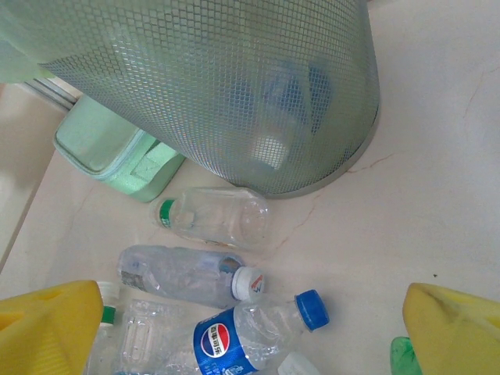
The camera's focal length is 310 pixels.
Which edge of the image, right or left, is the blue cap located at (315, 316) closer to than the gripper is? Answer: right
If a wipe transition reveals the image starting from the left edge, is the gripper revealed after or before the blue cap located at (315, 316)? Answer: before
